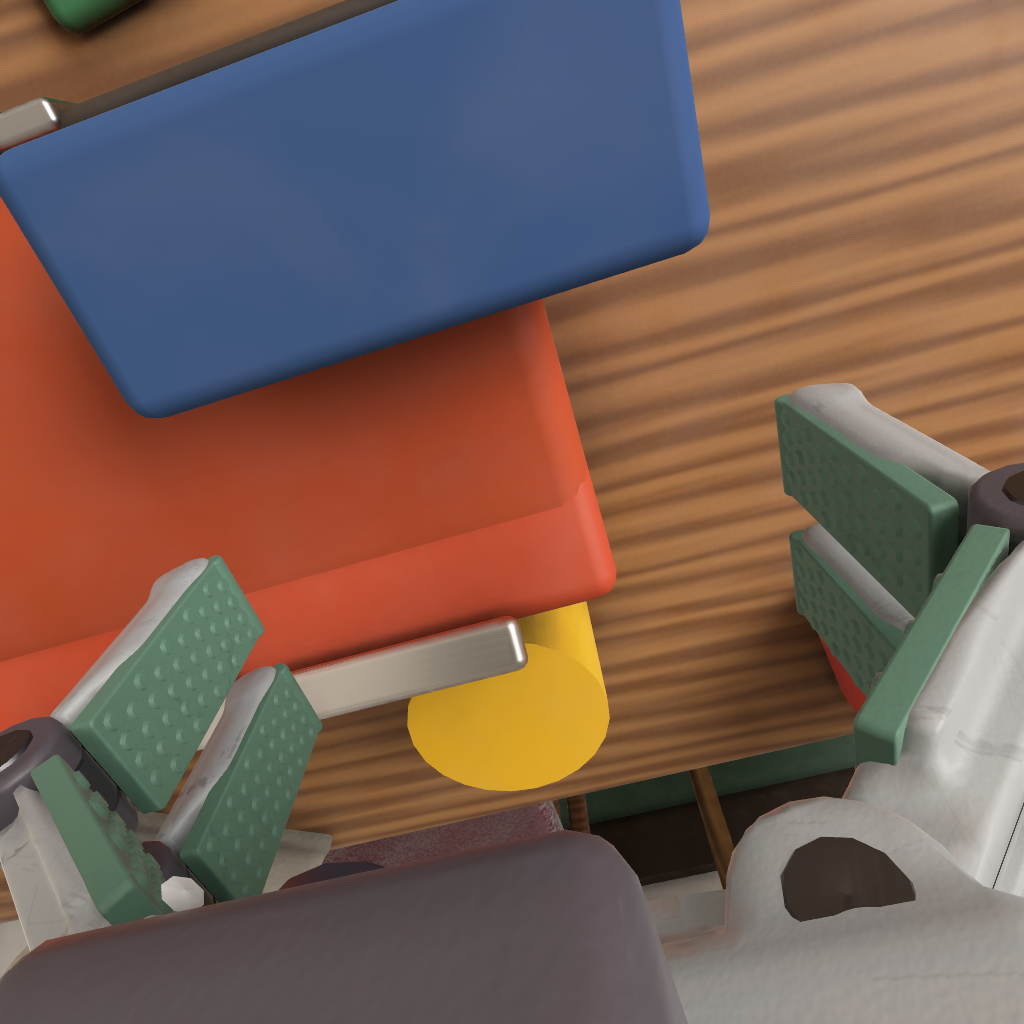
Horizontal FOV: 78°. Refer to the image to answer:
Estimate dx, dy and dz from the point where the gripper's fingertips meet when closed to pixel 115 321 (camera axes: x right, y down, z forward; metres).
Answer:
(-0.081, -0.053, -0.008)

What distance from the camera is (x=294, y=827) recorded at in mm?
411

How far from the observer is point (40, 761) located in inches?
3.37

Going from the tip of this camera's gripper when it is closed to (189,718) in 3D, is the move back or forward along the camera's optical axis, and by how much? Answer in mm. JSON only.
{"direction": "back", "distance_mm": 25}

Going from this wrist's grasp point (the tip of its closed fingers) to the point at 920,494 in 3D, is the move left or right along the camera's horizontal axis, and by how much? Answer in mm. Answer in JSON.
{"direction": "right", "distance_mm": 50}

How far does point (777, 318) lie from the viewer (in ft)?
0.880

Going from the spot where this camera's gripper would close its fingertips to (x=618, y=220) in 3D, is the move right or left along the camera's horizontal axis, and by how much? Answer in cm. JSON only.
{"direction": "right", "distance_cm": 1.9}

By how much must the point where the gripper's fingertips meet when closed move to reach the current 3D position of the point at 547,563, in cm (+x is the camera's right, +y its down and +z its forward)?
(1.0, 0.2, 7.7)

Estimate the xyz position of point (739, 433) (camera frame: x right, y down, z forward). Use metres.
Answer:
(0.105, -0.036, 0.292)

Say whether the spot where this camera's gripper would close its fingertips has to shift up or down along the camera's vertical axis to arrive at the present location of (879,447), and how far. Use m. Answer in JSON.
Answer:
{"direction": "up", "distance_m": 0.024}

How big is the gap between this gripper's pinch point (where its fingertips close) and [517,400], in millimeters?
77

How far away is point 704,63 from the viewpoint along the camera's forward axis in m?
0.226

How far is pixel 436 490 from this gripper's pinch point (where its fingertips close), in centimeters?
8.0

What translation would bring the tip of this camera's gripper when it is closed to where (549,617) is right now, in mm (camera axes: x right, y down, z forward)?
(15, 30, 136)

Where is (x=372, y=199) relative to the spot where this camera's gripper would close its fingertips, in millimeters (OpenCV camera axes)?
(-28, -73, -17)

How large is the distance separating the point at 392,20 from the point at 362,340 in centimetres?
5.4

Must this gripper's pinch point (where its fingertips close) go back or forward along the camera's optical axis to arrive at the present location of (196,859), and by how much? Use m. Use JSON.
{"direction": "back", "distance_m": 0.031}

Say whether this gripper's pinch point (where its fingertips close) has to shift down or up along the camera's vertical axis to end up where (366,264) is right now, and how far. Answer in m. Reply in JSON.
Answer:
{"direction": "up", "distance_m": 0.063}

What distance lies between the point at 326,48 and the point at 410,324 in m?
0.047

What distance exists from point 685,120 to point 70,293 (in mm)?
122
